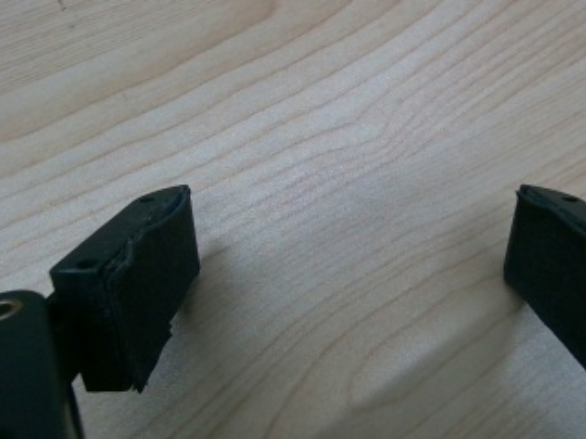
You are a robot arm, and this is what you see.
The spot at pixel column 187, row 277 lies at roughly 95 millimeters from the camera.
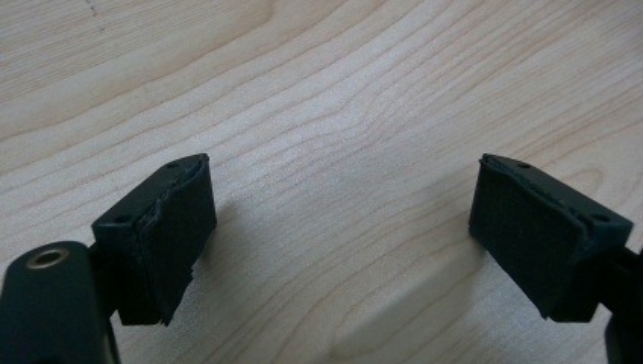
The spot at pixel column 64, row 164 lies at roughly 107 millimeters from the camera.
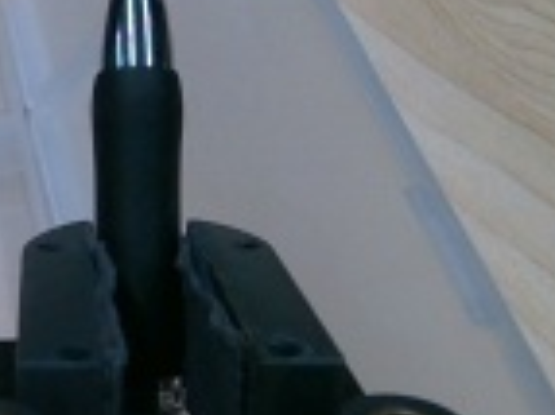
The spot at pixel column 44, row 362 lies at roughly 70 millimeters from the camera.
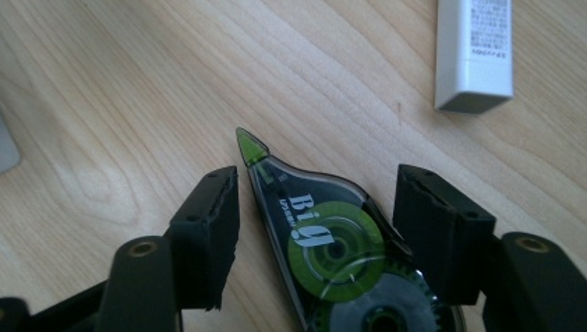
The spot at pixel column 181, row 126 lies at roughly 117 millimeters from the camera.
